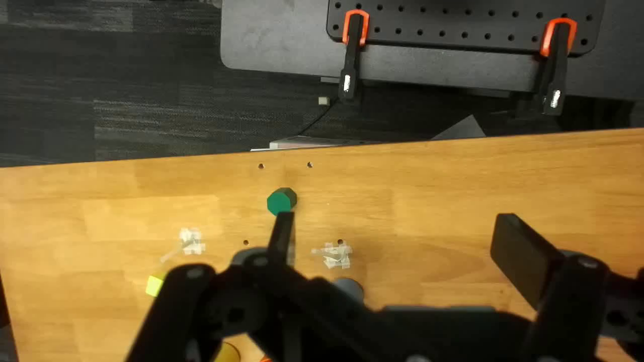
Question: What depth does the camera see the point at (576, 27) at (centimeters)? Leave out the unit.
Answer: 43.3

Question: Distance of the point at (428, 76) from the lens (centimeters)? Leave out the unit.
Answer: 49.1

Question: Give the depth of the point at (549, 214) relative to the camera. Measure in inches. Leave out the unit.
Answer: 20.7

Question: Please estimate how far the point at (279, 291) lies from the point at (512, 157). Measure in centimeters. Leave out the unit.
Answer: 51.2

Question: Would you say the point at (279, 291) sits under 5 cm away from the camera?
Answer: no

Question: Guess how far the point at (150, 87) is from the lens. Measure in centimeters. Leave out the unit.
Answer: 140.7

